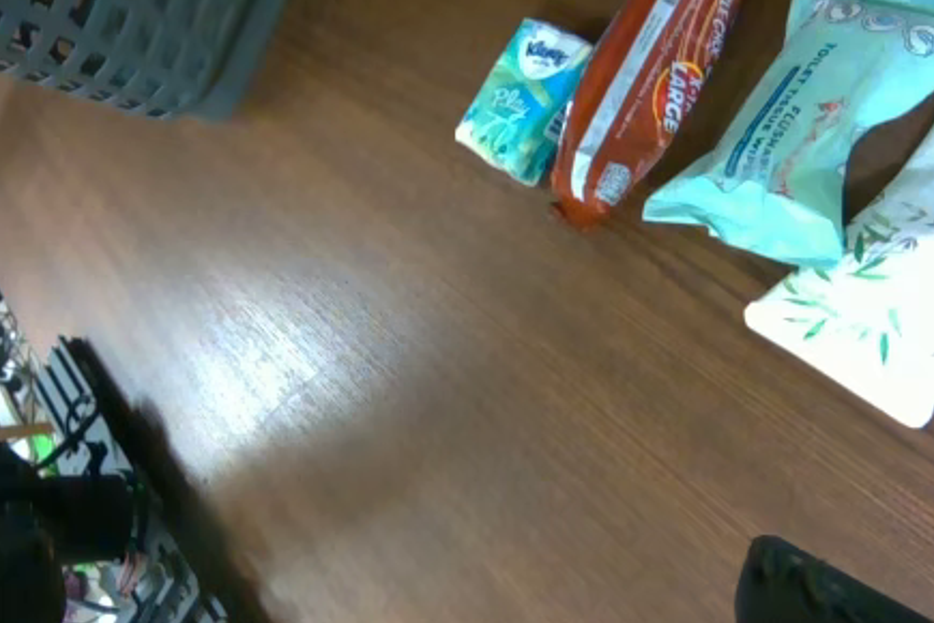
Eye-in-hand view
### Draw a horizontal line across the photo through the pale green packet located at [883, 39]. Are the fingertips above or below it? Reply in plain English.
The fingertips appear below the pale green packet located at [883, 39] in the photo.

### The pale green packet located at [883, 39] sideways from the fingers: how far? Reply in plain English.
The lateral shift required before the jaws line up with the pale green packet located at [883, 39] is 0.182 m right.

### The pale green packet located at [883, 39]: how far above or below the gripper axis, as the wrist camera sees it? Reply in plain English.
The up/down offset of the pale green packet located at [883, 39] from the tool axis, in the gripper's frame, is 0.058 m up.

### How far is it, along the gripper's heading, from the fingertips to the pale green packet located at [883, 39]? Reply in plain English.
The approach-axis offset between the TCP and the pale green packet located at [883, 39] is 0.209 m.

